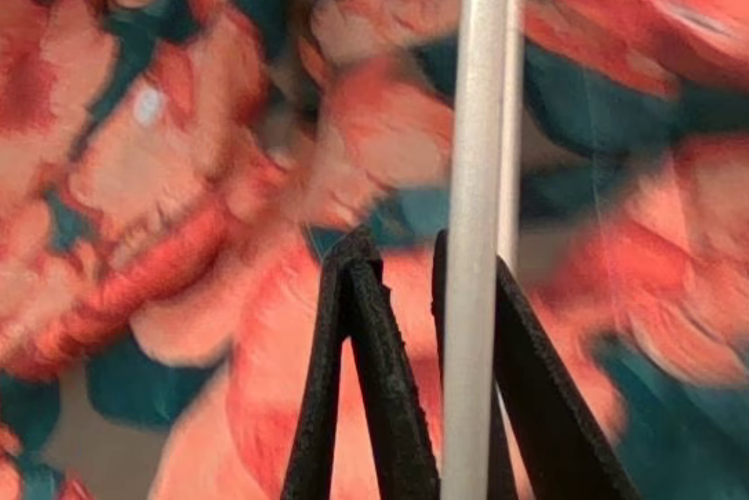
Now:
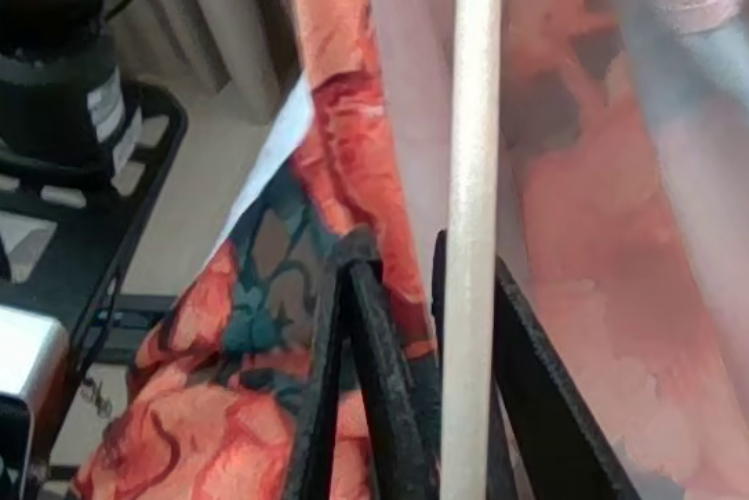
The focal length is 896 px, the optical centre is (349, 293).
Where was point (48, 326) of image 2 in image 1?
out of view
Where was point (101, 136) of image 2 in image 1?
out of view
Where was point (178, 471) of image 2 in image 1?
out of view
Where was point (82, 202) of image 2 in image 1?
out of view
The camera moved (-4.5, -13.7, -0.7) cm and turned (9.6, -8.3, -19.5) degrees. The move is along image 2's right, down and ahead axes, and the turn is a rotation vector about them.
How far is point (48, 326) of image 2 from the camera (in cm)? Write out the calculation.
In image 1: out of view, so can't triangulate
Estimated depth ≈ 52.2 cm
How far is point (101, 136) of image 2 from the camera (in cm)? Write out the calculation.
In image 1: out of view, so can't triangulate
Estimated depth ≈ 60.0 cm
